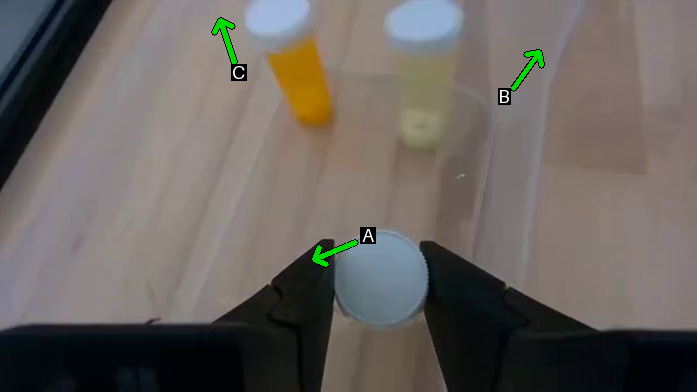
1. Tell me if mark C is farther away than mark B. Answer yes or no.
Yes.
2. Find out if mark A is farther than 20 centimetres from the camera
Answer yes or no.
No.
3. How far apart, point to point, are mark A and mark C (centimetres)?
20.6 centimetres.
